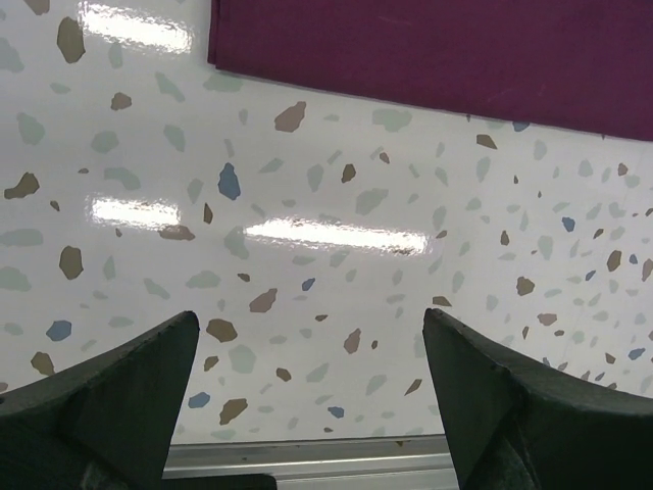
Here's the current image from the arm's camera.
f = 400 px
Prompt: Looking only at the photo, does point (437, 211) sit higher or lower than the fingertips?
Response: higher

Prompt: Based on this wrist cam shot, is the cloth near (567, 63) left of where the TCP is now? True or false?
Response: false

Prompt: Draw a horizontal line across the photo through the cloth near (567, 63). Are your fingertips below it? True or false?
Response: true

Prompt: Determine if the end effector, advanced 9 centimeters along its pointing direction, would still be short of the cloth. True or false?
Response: true

